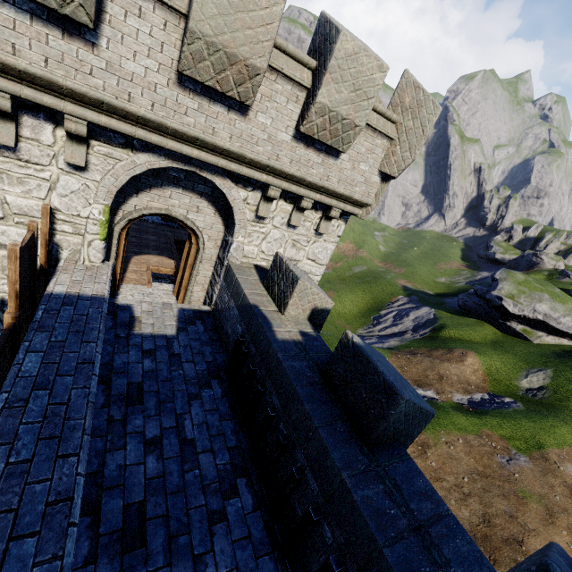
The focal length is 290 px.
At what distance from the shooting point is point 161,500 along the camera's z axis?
399 centimetres

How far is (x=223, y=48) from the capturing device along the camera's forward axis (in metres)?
4.74

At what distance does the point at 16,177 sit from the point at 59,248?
1.50 meters

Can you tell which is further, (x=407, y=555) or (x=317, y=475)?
(x=317, y=475)

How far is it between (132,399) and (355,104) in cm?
731

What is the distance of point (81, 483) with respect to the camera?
301 centimetres

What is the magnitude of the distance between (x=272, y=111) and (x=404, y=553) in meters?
7.24

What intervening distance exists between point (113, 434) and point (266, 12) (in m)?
7.26

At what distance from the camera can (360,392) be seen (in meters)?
4.18

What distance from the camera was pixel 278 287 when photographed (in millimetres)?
6566

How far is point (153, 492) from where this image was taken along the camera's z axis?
4043mm

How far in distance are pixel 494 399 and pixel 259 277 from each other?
30.0m

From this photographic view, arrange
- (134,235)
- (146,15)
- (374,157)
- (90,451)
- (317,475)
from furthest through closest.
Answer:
1. (134,235)
2. (374,157)
3. (146,15)
4. (90,451)
5. (317,475)

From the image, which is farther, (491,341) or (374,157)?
(491,341)

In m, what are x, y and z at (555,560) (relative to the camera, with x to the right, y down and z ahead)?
(2.29, 2.33, 2.43)

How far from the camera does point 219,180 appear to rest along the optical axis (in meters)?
6.67

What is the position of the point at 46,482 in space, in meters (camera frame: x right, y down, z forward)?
(-2.42, 1.99, 2.90)

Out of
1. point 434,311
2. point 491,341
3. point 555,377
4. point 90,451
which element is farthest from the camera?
point 434,311

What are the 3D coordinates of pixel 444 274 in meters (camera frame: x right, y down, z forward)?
(35.45, -2.50, 63.91)

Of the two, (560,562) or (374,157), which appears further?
(374,157)

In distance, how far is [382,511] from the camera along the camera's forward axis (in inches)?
127

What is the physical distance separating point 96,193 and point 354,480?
6.79m

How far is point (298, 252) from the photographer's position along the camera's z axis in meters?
8.77
